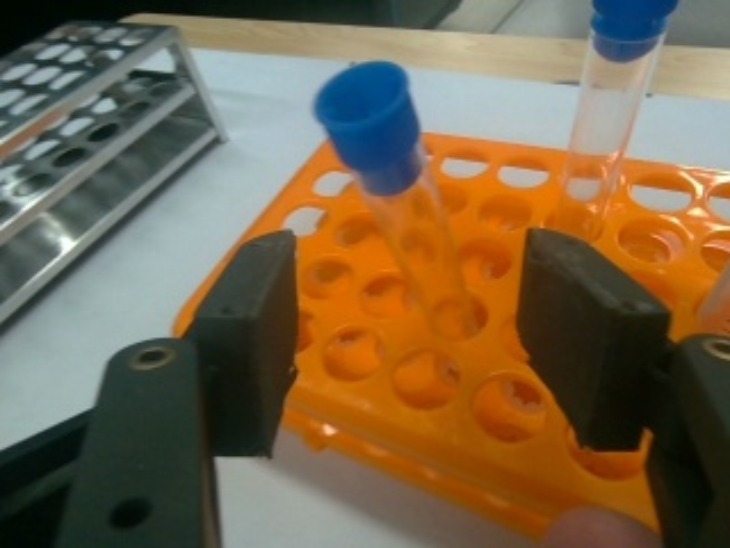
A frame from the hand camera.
1. Could you estimate how far the orange tube rack located at column 439, row 389 is from the camera? (Unit: cm) Roughly is fine.
13
2. Would you say pixel column 724, row 304 lies more than 8 cm from where the camera is? Yes or no?
Yes
3. Between pixel column 53, row 418 and pixel column 39, row 460, what's closest to the camera?
pixel column 39, row 460
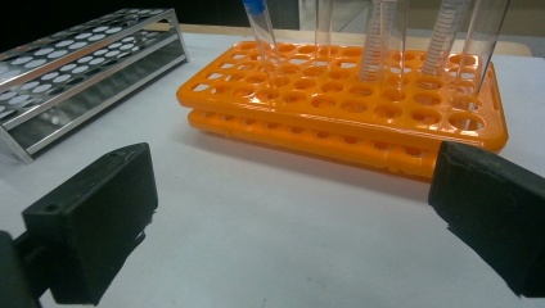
4. Could you estimate how far the orange rack located at column 347, row 102 is from the camera? (Unit: cm) Roughly is fine.
20
5. Would you say pixel column 333, row 181 lies more than 9 cm from where the camera is? Yes or no?
Yes
6. Between pixel column 109, row 168 and pixel column 334, row 161, what's closest to the camera?
pixel column 109, row 168
